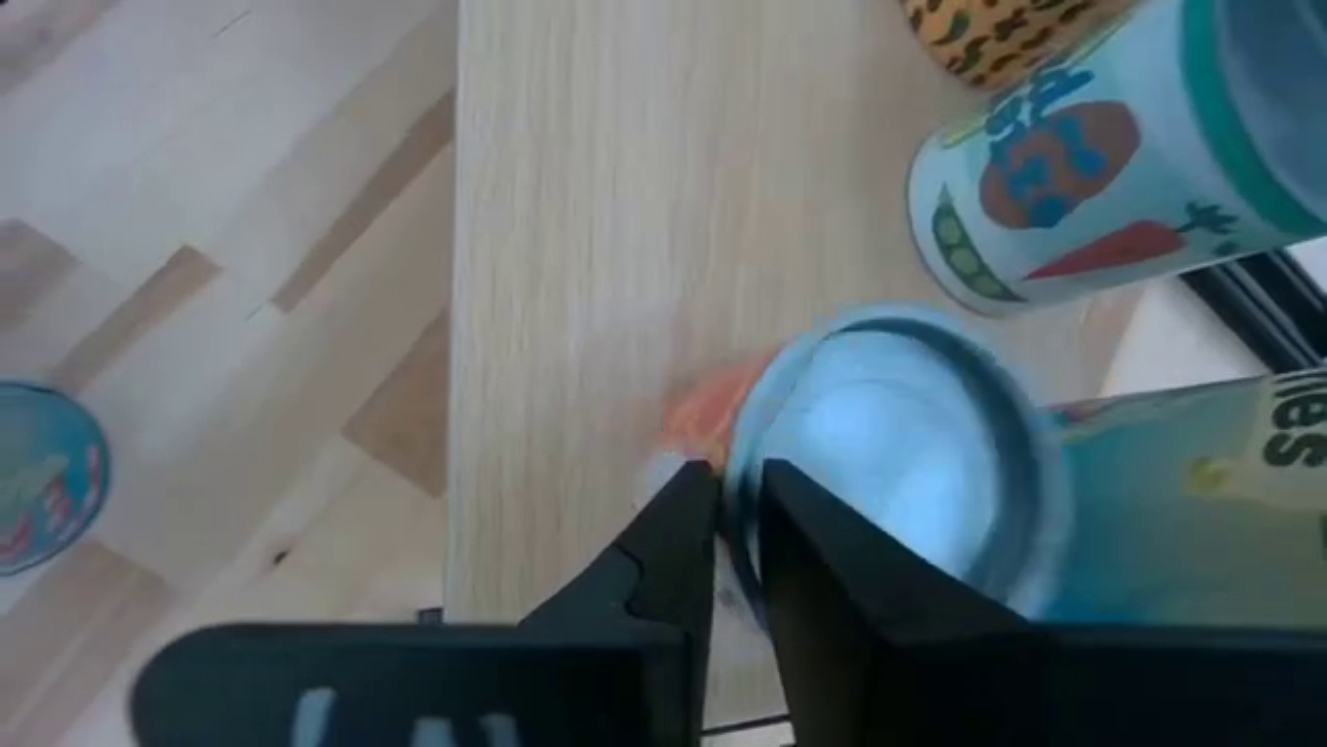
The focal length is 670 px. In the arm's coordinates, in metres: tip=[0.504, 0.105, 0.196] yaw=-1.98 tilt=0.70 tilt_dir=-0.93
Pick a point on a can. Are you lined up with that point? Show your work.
Can: pixel (52, 438)
Spot straight below the gripper: (524, 516)
Error right in the picture: about -0.153 m
Error up in the picture: about 0.021 m
Picture right, in the arm's axes = (cos(yaw), sin(yaw)) = (cos(-1.98), sin(-1.98)) = (-0.398, -0.917)
Picture up, in the arm's axes = (-sin(yaw), cos(yaw)) = (0.917, -0.398)
Move = error right * picture right + error up * picture up = -0.153 * (-0.398, -0.917) + 0.021 * (0.917, -0.398) = (0.080, 0.132) m
Target = tip + move = (0.504, 0.105) + (0.080, 0.132) = (0.584, 0.237) m
Length of the move = sqrt(0.080^2 + 0.132^2) = 0.154 m
Lined up (within 0.02 m)? 0.154 >= 0.02, so no
